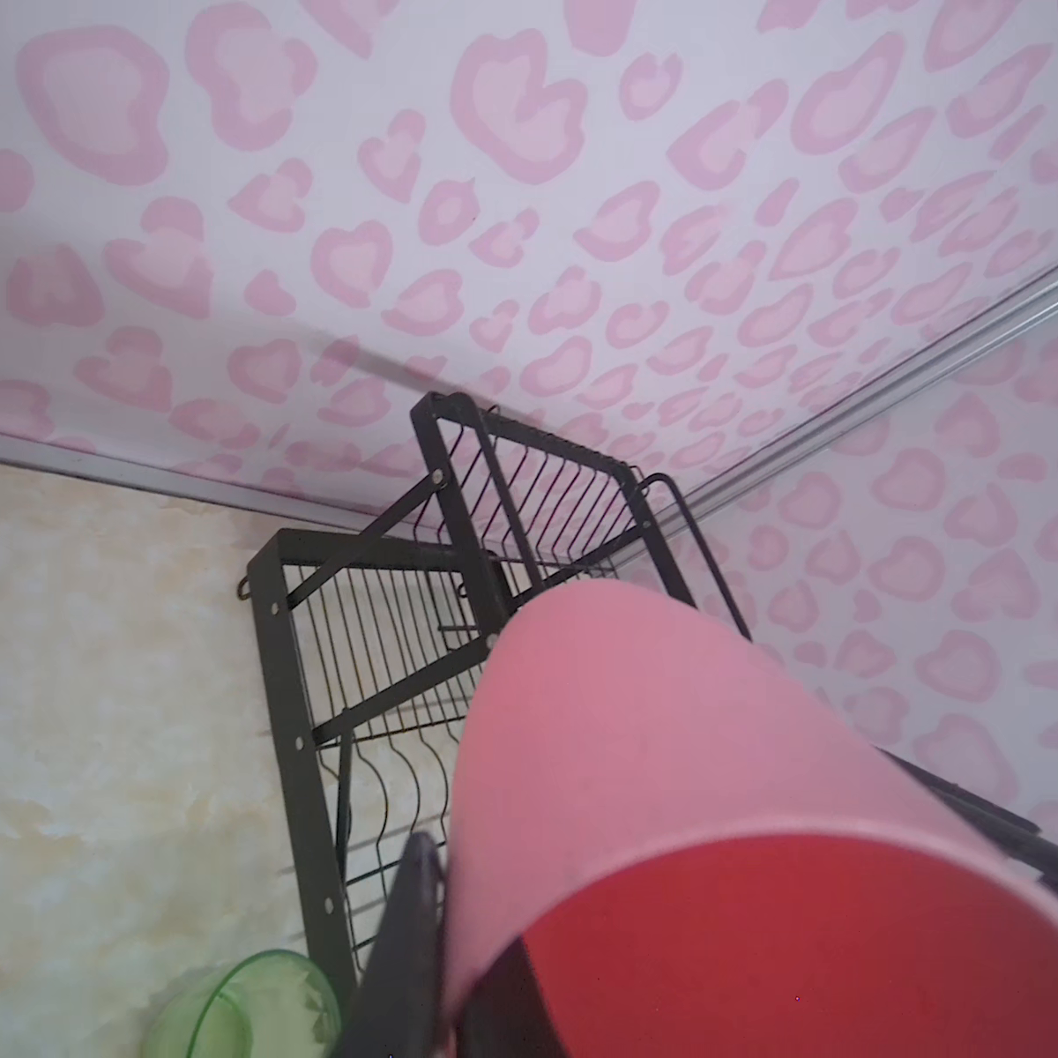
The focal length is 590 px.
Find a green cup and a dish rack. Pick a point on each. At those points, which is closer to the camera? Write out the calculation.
Green cup: at (262, 1008), depth ≈ 37.3 cm
Dish rack: at (385, 607), depth ≈ 59.1 cm
Comparison: 37.3 < 59.1
Answer: green cup
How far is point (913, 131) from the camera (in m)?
0.445
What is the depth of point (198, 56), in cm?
29.4
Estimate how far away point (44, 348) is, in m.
0.402
